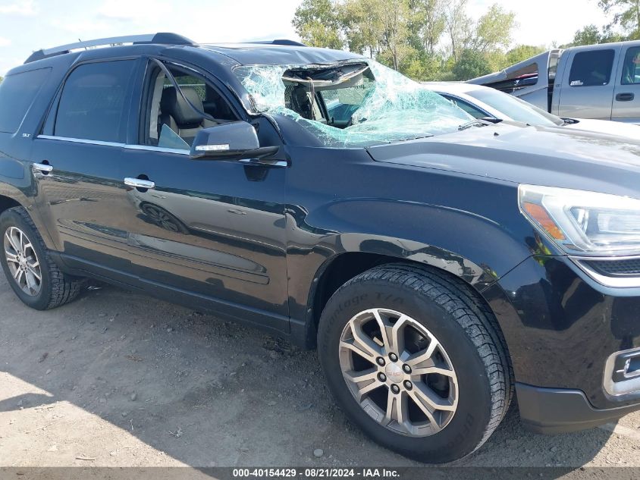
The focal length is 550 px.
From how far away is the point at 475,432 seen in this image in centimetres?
209

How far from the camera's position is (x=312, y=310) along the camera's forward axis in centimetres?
254

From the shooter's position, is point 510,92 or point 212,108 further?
point 510,92

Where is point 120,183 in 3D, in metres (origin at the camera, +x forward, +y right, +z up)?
(3.14, -1.14, 0.32)

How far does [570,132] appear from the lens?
3.03 m

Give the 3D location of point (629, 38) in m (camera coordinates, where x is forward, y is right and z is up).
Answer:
(34.95, 19.70, 12.86)

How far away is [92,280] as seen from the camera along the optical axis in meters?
4.55

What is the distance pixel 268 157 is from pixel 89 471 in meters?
1.61

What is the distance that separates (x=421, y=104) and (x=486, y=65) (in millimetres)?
39951

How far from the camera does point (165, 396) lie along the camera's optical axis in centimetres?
298

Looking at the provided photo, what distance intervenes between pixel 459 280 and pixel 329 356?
2.31 ft

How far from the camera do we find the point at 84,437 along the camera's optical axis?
2663mm

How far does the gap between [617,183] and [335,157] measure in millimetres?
1107

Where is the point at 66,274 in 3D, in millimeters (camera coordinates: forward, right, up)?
(4003, -1853, -249)

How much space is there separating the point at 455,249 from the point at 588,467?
1.13 meters

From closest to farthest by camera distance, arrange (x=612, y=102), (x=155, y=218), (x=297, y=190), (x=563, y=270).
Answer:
(x=563, y=270) < (x=297, y=190) < (x=155, y=218) < (x=612, y=102)

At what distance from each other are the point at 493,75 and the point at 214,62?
655 centimetres

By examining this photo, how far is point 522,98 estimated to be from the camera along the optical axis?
8.20m

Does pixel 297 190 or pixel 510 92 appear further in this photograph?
pixel 510 92

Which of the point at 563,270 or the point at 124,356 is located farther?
the point at 124,356

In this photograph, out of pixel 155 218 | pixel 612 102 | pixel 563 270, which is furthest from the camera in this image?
pixel 612 102

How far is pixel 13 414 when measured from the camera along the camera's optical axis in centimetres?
291

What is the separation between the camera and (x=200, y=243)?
9.23ft
